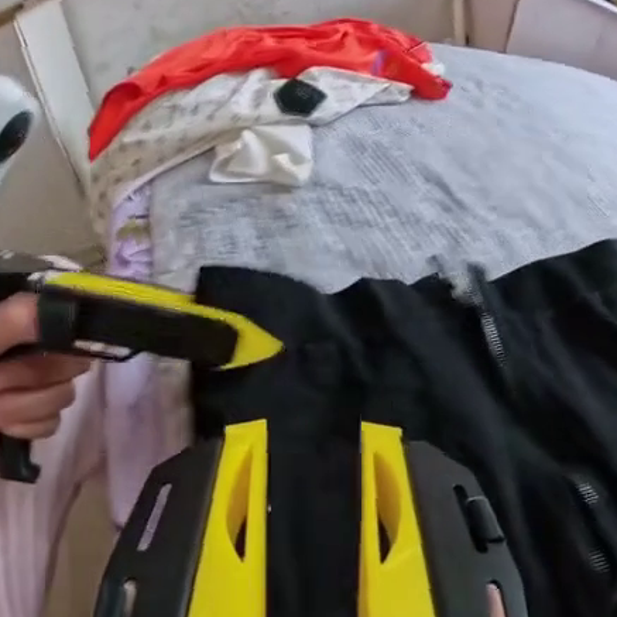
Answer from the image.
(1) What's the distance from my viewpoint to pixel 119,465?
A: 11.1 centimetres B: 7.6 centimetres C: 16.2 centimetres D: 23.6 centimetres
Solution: D
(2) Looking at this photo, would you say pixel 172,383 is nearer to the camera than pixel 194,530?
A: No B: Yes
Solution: A
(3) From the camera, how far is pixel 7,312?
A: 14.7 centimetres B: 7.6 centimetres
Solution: A
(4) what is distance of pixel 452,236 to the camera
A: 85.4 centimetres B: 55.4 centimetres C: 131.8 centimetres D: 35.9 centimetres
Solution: D
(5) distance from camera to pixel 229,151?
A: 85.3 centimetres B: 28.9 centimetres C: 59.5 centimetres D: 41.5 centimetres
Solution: D
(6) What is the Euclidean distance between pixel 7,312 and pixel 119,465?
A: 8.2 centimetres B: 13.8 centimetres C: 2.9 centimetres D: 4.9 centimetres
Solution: B
